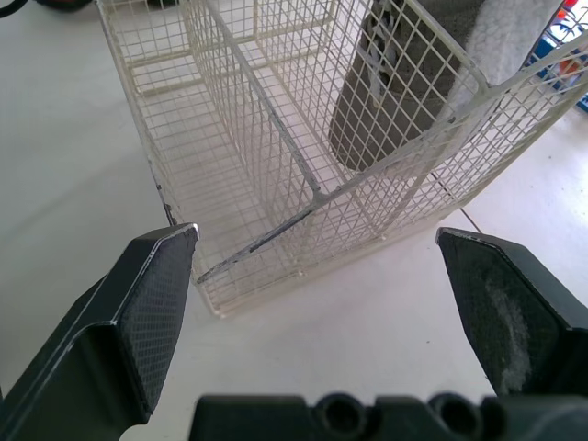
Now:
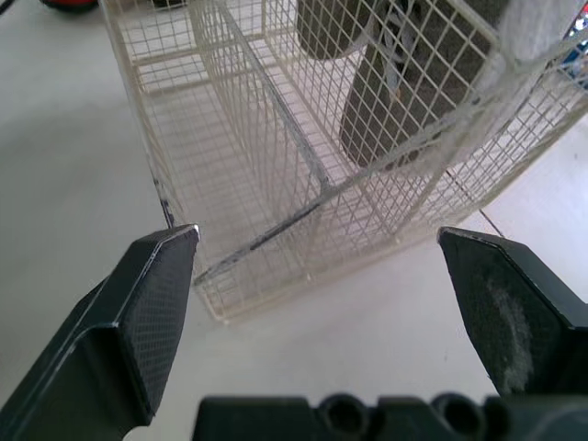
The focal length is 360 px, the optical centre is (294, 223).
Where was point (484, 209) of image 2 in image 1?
[465, 207]
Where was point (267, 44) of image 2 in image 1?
[259, 46]
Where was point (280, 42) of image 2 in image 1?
[271, 45]
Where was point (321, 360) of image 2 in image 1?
[313, 350]
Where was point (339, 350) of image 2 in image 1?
[330, 341]
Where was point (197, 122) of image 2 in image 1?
[192, 124]
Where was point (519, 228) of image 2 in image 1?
[496, 225]
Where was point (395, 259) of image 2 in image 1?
[381, 256]
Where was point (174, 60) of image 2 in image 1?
[167, 61]
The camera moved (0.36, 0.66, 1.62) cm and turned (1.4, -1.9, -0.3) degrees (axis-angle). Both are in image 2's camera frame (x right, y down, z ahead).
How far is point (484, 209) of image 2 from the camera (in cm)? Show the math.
Match in image 1: (465, 207)
Lens distortion: small
With the camera's turn undone = (465, 207) rotated by (-1.4, 1.9, 0.3) degrees = (480, 217)
Shift in y = 217 - 209 = 8 px, too small to triangulate
Depth by eye ≈ 30.1 cm
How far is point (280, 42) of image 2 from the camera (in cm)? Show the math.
Match in image 1: (271, 45)
Lens distortion: small
With the camera's turn undone = (271, 45) rotated by (-1.4, 1.9, 0.3) degrees = (284, 56)
Shift in y = 56 - 42 = 14 px
Pixels from centre = 56 - 223 = -167 px
Depth = (focal length × move down - pixels from centre × move ahead) / shift = (360 × 0.66 - (-167) × 1.62) / 14 = (237.6 - (-270.54)) / 14 = 508.14 / 14 = 36.3 cm
